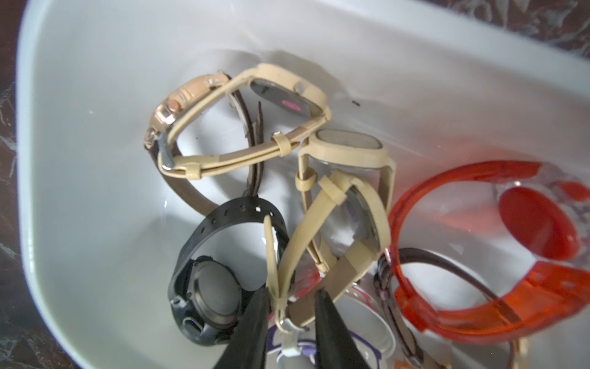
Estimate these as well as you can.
If the black watch at x=207, y=293 were nudged slightly to the right from the camera's view, would the black watch at x=207, y=293 and the beige watch at x=373, y=220 end up further apart or closer together?
=> closer together
Sliding the beige watch at x=373, y=220 away from the black watch at x=207, y=293? Push it left or right, as the camera sees it?
=> right
